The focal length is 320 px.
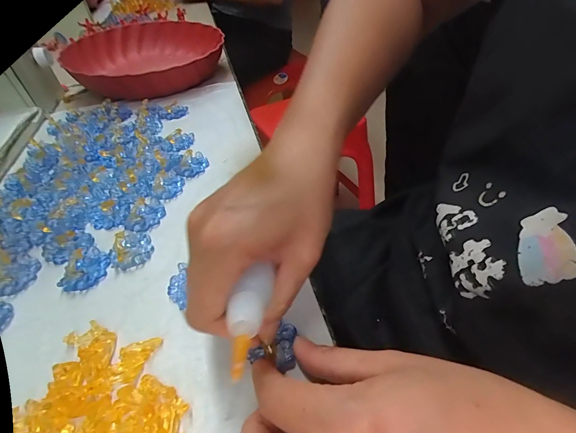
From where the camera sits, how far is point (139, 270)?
0.233 meters

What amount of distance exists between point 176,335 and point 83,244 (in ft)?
0.393

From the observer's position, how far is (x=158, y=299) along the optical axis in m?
0.212

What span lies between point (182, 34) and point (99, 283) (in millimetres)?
487

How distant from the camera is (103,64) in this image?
536mm

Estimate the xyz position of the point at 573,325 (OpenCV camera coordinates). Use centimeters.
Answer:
(11.7, 4.5, 13.2)

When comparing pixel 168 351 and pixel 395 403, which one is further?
pixel 168 351

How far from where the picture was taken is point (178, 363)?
0.181 meters

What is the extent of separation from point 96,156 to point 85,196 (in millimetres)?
67

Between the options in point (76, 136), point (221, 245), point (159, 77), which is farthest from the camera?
point (159, 77)

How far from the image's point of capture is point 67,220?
0.260 metres

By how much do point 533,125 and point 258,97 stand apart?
114.6 cm

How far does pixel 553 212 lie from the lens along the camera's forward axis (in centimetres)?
14.9

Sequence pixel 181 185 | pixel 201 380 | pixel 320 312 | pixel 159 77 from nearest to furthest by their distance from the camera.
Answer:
pixel 201 380 → pixel 320 312 → pixel 181 185 → pixel 159 77

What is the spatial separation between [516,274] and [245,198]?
13.0 centimetres

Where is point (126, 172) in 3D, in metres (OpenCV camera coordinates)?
(-0.159, -0.043, 0.314)

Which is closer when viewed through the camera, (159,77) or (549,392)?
(549,392)

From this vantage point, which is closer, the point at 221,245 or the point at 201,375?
the point at 221,245

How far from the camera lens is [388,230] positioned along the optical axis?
1.070 feet

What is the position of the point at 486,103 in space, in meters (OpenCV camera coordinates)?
(0.120, -0.069, 0.194)

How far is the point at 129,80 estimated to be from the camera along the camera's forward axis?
1.349 ft

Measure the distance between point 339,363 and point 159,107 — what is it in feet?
1.304

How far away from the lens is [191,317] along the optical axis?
5.70 inches
